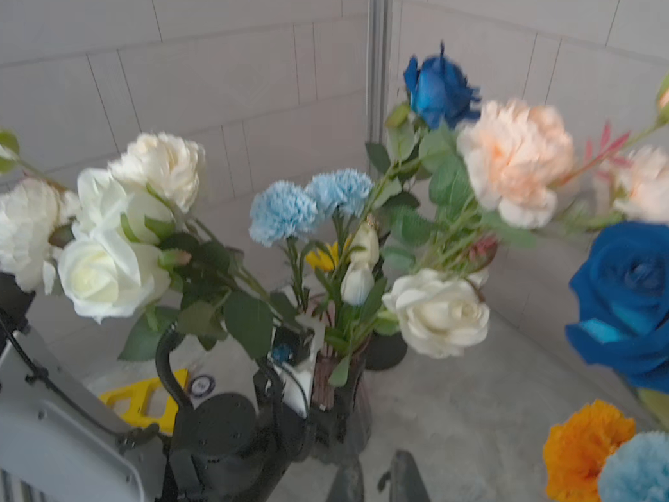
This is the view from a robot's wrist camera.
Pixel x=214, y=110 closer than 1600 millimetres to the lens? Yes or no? yes
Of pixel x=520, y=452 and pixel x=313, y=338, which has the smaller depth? pixel x=313, y=338
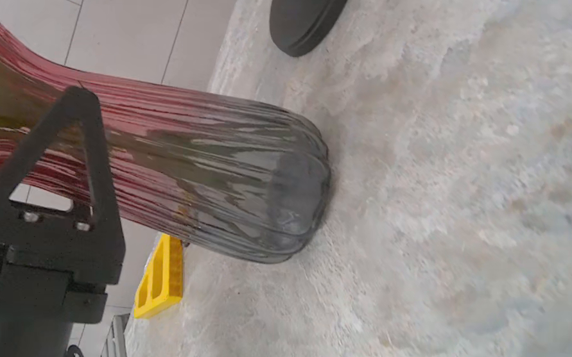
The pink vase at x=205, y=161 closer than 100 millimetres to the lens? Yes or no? no
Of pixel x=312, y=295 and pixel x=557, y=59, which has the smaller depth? pixel x=557, y=59
